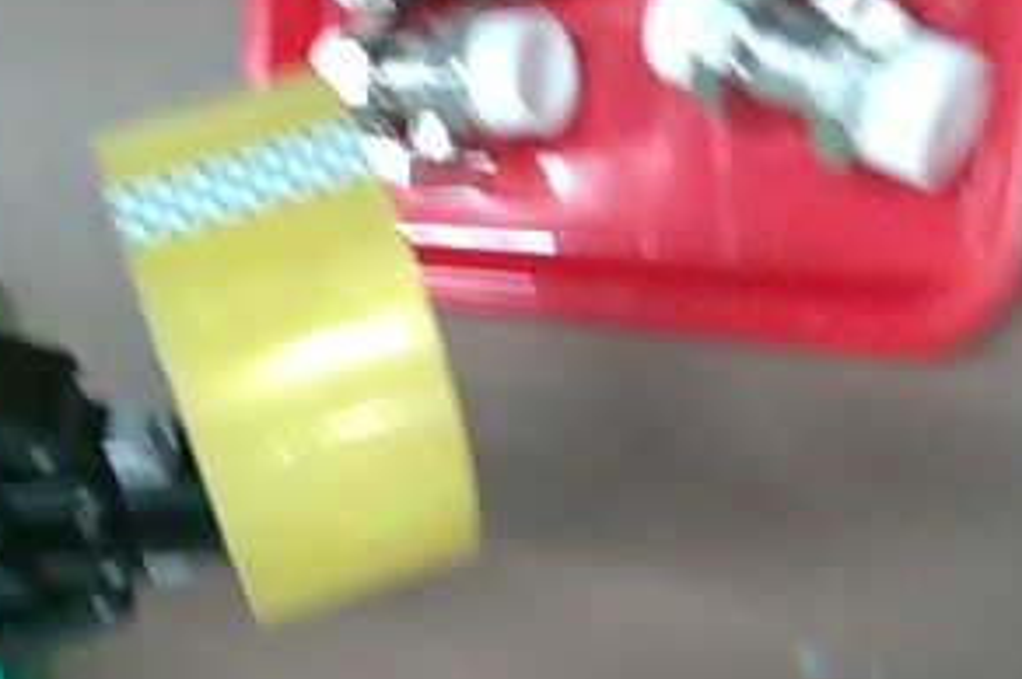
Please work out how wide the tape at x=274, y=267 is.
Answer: 4.8 centimetres
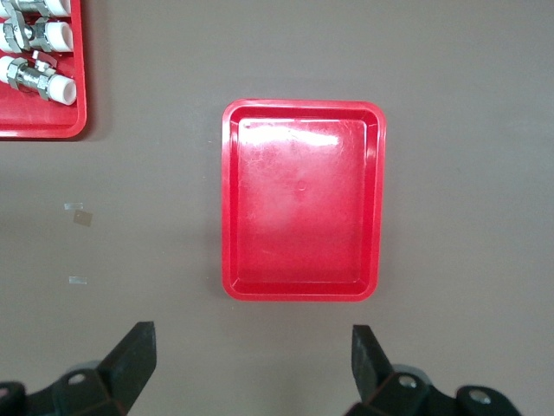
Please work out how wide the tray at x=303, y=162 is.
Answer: 26.3 centimetres
